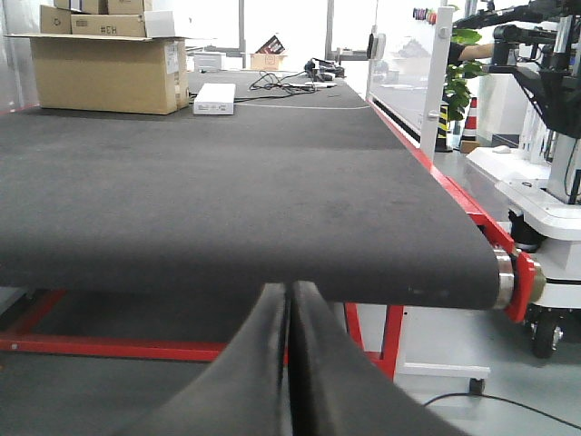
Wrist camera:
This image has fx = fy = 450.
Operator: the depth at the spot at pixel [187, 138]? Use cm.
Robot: It's about 119.9 centimetres away.
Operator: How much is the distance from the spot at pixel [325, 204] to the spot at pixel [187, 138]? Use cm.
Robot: 58.4 centimetres or so.
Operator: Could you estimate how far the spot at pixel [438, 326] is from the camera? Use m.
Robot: Close to 1.742 metres.
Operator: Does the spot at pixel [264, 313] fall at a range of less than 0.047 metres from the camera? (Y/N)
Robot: N
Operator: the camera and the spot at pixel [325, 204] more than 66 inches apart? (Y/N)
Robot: N
